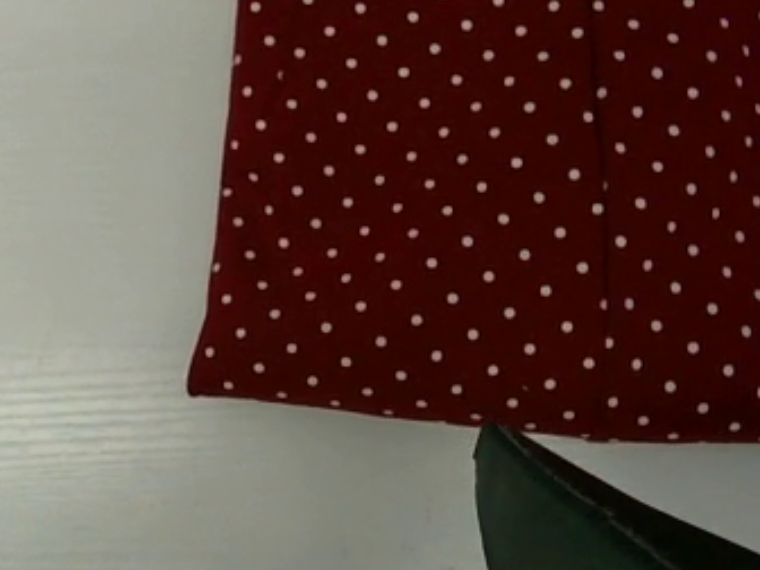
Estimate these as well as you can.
- the dark red polka-dot skirt left-right offset from the gripper axis (millimetres): 114 to the right
- the dark red polka-dot skirt ahead of fingertips along the gripper's pointing direction (millimetres): 137
